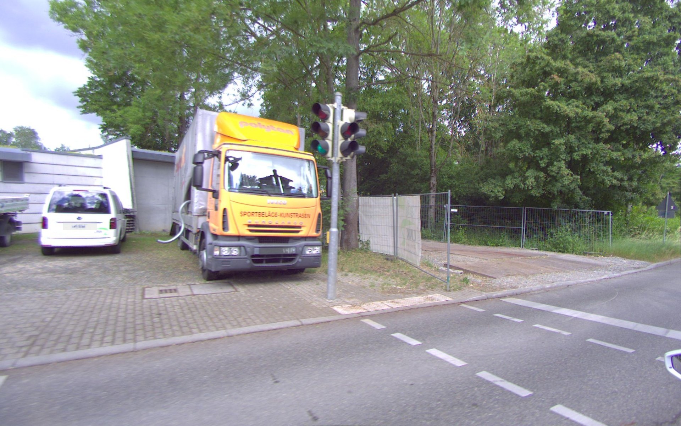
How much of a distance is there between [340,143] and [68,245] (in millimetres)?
9567

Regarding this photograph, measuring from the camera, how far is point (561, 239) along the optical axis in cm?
1531

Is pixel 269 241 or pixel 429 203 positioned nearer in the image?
pixel 269 241

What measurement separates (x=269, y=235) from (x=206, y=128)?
295 cm

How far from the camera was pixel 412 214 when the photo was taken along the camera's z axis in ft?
29.8

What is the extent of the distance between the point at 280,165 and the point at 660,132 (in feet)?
51.4

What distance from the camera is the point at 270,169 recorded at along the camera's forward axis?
8101 millimetres

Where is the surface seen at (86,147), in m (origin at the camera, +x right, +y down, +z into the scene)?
(-11.90, -3.03, 16.19)

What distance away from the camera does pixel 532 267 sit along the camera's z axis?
10188 mm

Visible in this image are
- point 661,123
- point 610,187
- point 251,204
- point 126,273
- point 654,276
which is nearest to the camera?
point 251,204

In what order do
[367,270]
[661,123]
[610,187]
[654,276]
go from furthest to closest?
[610,187]
[661,123]
[654,276]
[367,270]

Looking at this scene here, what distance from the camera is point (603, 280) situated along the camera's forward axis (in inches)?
358

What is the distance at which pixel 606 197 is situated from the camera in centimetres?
1640

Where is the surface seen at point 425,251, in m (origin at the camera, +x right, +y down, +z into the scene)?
(2.83, 1.18, 11.94)

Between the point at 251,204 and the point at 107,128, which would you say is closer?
the point at 251,204

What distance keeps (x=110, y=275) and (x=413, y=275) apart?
643cm

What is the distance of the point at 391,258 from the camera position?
10243mm

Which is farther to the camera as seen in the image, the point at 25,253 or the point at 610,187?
the point at 610,187

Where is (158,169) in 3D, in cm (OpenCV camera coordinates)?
(-900, -217, 1703)

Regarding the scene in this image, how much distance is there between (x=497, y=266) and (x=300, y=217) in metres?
6.13

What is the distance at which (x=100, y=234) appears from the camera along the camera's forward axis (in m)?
9.38

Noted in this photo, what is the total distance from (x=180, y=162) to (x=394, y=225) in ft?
23.1

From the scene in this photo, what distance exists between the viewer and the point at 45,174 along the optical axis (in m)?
13.9
